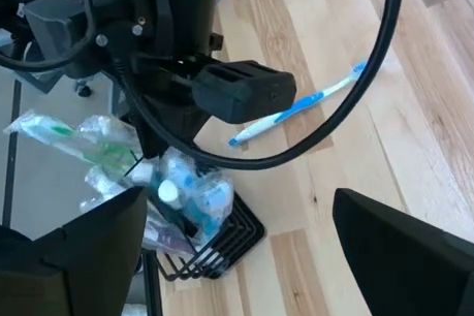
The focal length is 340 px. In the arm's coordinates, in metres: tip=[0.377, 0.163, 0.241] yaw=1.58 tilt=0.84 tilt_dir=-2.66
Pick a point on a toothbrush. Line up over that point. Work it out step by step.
Toothbrush: pixel (313, 99)
Going straight down, the gripper lands at: (340, 248)
Error right in the picture: about -0.007 m
Error up in the picture: about 0.156 m
Picture right, in the arm's axes = (cos(yaw), sin(yaw)) = (cos(1.58), sin(1.58)) = (-0.009, 1.000)
Picture up, in the arm's axes = (-sin(yaw), cos(yaw)) = (-1.000, -0.009)
Move = error right * picture right + error up * picture up = -0.007 * (-0.009, 1.000) + 0.156 * (-1.000, -0.009) = (-0.156, -0.008) m
New position = tip + move = (0.377, 0.163) + (-0.156, -0.008) = (0.221, 0.155) m
Length of the move = sqrt((-0.156)^2 + (-0.008)^2) = 0.156 m
Lined up already (within 0.02 m)? 0.156 >= 0.02, so no
